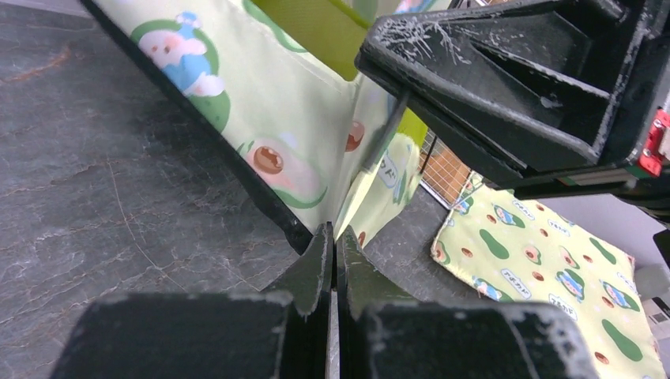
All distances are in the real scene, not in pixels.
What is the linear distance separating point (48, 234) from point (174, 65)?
0.218m

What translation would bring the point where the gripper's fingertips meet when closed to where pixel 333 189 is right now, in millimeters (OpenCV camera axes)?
(-1, -19, -7)

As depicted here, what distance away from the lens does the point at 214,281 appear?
308mm

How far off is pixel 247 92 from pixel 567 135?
0.397ft

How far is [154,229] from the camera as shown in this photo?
0.307 meters

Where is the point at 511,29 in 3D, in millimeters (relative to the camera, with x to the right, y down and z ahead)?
(56, -53, 111)

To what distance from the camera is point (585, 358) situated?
0.030 meters

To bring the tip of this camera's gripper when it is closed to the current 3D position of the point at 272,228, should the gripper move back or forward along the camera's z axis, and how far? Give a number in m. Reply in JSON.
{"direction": "forward", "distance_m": 0.219}

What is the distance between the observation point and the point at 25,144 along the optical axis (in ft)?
0.959

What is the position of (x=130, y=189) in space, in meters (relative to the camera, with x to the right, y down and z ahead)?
(-0.195, -0.001, 0.316)

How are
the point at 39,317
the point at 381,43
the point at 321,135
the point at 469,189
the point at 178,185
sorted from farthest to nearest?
the point at 469,189 → the point at 178,185 → the point at 39,317 → the point at 321,135 → the point at 381,43

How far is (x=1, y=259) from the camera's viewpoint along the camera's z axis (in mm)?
243

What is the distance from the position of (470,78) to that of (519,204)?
593mm

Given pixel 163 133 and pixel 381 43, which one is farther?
pixel 163 133

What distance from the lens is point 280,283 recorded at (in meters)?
0.085

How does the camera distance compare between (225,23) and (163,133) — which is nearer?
(225,23)

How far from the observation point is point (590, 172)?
104mm

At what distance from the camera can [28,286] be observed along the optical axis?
243mm

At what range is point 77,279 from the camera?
25.8 centimetres

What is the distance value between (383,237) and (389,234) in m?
0.011

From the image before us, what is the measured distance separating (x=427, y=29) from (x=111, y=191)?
31.4cm

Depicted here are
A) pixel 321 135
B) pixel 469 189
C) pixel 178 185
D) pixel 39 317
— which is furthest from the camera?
pixel 469 189

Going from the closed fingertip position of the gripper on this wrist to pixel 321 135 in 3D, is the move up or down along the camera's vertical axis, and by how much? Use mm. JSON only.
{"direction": "up", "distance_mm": 42}

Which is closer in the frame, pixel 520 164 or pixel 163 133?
pixel 520 164

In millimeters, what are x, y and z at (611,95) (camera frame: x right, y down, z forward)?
(83, -29, 103)

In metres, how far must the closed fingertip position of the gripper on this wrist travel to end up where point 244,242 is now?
0.219

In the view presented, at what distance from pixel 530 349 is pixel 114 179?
363 millimetres
